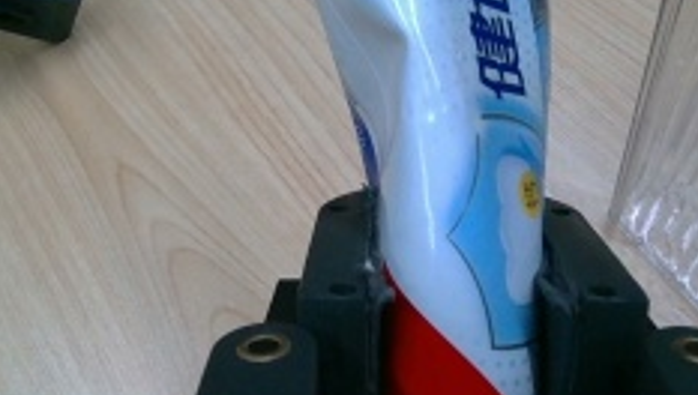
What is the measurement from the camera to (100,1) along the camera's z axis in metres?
0.305

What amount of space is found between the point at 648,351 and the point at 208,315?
0.166 metres

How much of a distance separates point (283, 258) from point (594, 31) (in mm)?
149

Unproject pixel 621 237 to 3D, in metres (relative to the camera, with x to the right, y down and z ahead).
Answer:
(0.089, 0.013, 0.205)

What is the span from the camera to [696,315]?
189 millimetres

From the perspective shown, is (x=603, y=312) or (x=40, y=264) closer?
(x=603, y=312)

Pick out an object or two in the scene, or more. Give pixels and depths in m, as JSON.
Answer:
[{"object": "toothpaste tube", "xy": [447, 91], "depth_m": 0.081}]

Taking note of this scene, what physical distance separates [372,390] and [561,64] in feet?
0.644

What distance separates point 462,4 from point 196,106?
0.648 feet

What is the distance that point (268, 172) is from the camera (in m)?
0.241

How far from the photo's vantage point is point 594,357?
7.6 centimetres

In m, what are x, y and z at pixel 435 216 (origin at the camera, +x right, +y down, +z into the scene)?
(0.011, 0.003, 0.081)

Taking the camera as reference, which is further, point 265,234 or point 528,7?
point 265,234

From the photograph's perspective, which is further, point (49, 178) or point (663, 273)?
point (49, 178)

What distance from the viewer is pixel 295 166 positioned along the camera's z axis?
241 mm

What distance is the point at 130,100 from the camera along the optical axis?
0.271 m

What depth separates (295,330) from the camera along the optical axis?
3.00 inches

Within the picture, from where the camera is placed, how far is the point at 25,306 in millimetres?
228
